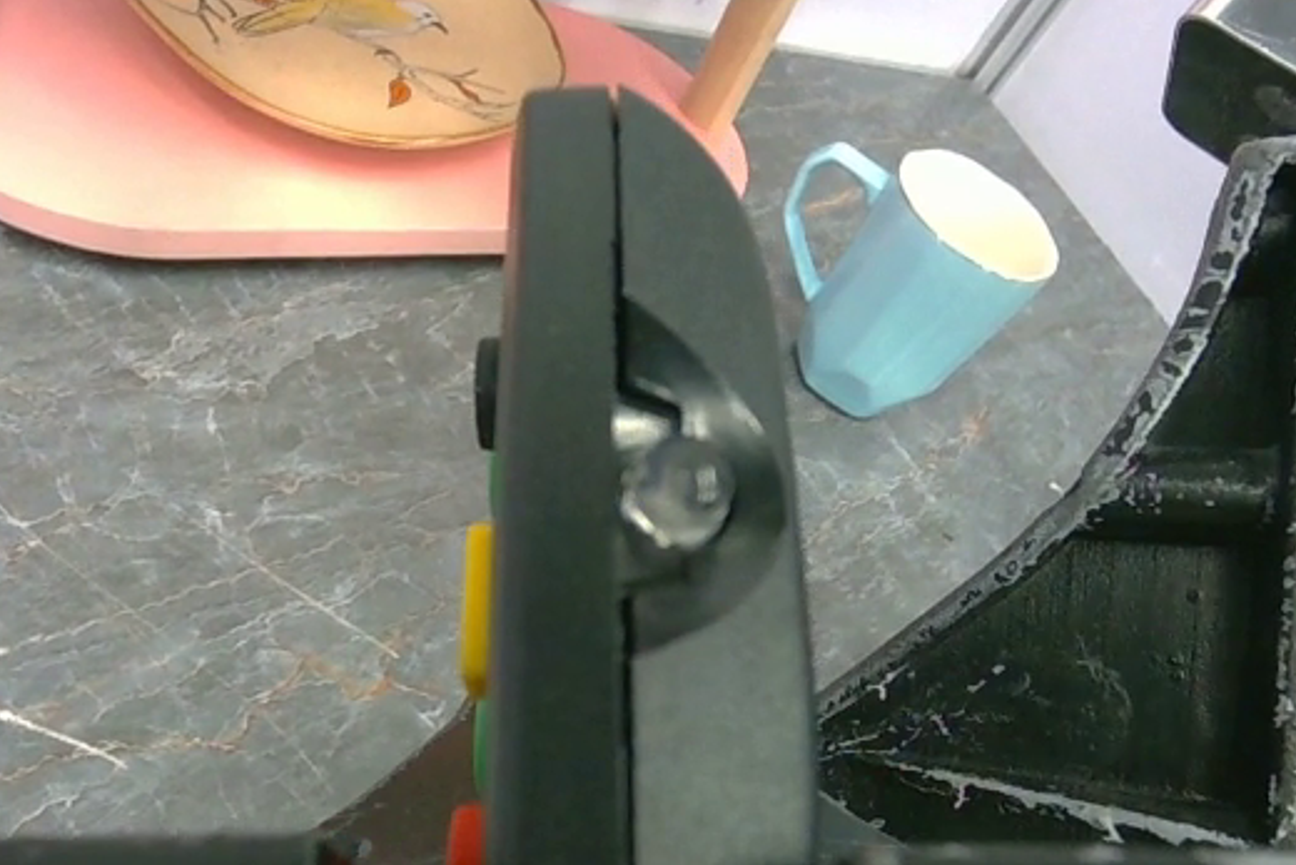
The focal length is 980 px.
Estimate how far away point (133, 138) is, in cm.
37.2
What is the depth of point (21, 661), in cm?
28.6
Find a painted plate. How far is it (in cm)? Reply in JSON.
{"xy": [402, 43], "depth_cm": 45.1}
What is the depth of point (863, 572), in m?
0.441
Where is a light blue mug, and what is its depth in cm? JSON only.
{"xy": [950, 253], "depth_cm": 39.9}
